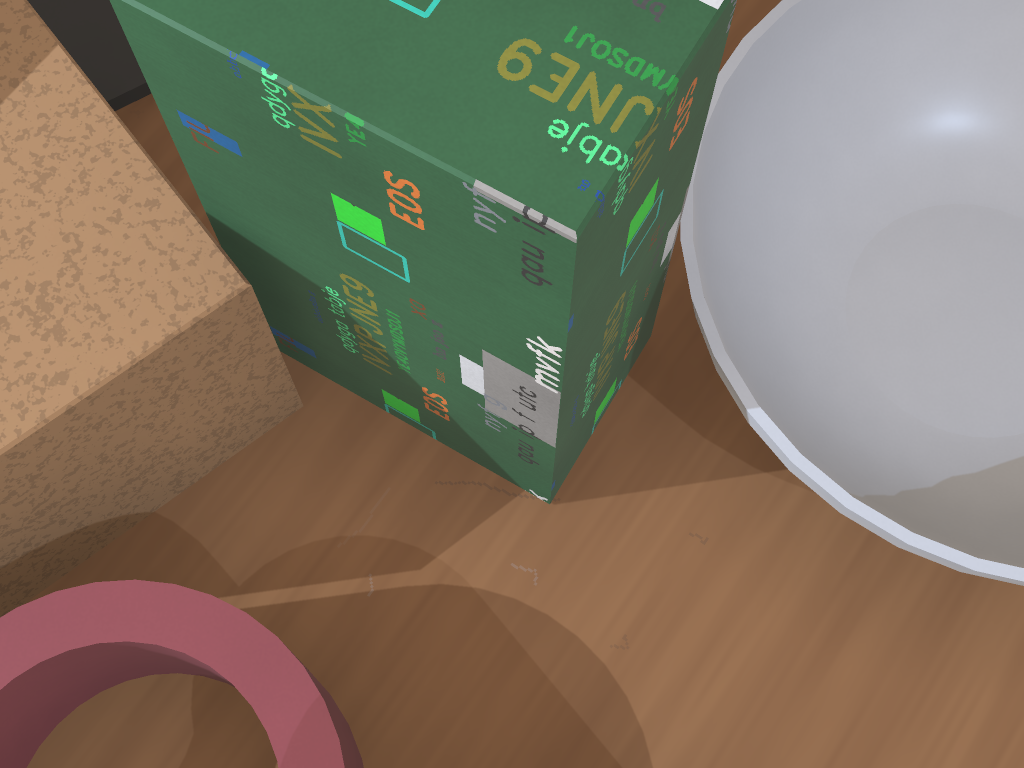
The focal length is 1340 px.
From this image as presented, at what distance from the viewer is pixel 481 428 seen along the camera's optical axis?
0.333 meters

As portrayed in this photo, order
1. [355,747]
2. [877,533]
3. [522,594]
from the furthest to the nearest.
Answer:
1. [522,594]
2. [355,747]
3. [877,533]

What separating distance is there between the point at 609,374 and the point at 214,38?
0.475 feet

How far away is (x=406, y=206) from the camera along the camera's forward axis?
0.781 feet

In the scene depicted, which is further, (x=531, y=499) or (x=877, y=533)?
(x=531, y=499)

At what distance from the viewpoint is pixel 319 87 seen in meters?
0.221

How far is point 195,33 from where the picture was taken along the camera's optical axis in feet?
0.739

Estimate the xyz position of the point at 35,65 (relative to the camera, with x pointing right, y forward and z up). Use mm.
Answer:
(-112, 314, 75)

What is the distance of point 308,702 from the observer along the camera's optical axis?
295 mm

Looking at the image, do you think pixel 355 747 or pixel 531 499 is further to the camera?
pixel 531 499

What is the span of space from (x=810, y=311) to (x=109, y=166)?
0.191 m

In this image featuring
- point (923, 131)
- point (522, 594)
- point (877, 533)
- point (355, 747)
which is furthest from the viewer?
point (923, 131)

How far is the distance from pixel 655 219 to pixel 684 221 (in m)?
0.051

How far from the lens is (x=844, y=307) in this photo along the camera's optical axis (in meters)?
0.377

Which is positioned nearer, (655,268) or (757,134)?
(655,268)

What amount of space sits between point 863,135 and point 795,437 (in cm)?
10.1

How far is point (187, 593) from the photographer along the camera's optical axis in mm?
304

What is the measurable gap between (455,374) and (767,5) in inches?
7.30

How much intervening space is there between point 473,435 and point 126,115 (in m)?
0.155

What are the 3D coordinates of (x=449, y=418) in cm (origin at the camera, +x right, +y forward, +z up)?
(-1.6, 34.1, -0.9)

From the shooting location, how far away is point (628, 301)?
301 millimetres

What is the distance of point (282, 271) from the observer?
0.311 meters

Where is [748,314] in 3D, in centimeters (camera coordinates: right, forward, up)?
(6.3, 35.9, 1.9)
